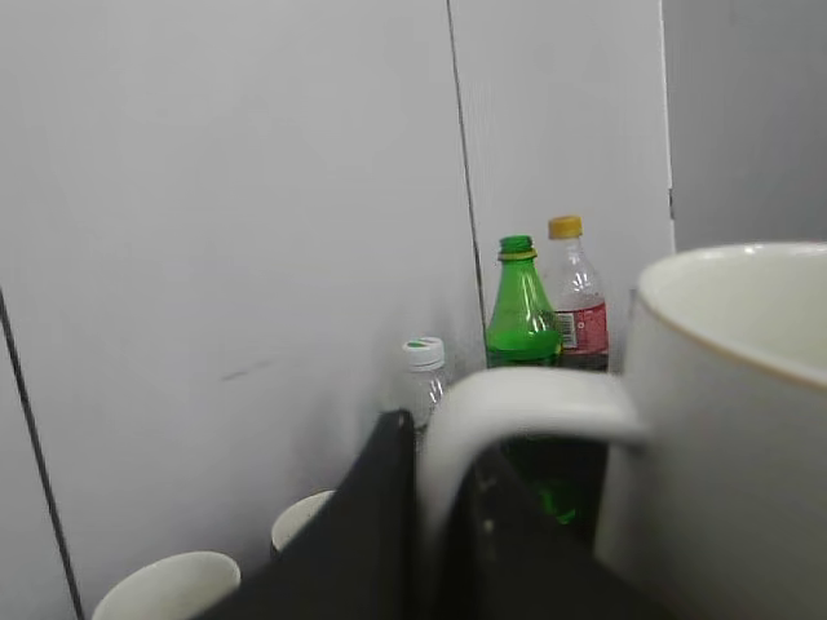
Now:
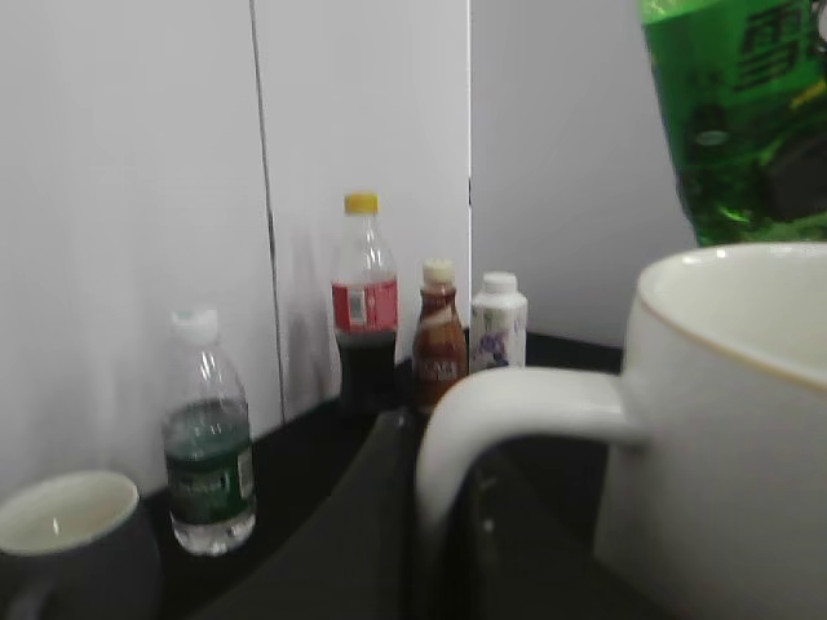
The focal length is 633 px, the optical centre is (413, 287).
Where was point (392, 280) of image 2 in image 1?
[600, 303]
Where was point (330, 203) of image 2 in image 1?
[530, 229]
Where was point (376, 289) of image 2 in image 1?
[585, 312]
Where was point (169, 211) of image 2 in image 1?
[391, 249]
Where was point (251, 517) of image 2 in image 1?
hidden
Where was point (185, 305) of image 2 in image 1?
[406, 334]
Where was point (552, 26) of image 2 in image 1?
[758, 21]
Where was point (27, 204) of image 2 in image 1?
[283, 254]
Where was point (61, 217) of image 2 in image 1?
[308, 262]
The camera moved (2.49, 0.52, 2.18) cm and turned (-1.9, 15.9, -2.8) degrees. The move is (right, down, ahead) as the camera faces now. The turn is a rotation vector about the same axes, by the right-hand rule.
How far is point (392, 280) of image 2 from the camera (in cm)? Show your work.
Match in image 1: (600, 303)
Lens distortion: small
With the camera's turn undone = (600, 303) rotated by (1.9, -15.9, 2.8) degrees = (419, 286)
Shift in x = 419 - 392 = 27 px
Pixels from centre = 419 - 413 = 6 px
Depth = (focal length · move right - pixels from centre · move ahead) / shift = (633 · 2.49 - 6 · 2.18) / 27 = (1576.17 - 13.08) / 27 = 1563.09 / 27 = 57.9 cm
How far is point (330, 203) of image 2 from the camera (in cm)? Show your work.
Match in image 1: (530, 229)
Lens distortion: small
With the camera's turn undone = (530, 229) rotated by (1.9, -15.9, 2.8) degrees = (356, 210)
Shift in x = 356 - 330 = 26 px
Pixels from centre = 356 - 413 = -57 px
Depth = (focal length · move right - pixels from centre · move ahead) / shift = (633 · 2.49 - (-57) · 2.18) / 26 = (1576.17 - (-124.26)) / 26 = 1700.43 / 26 = 65.4 cm
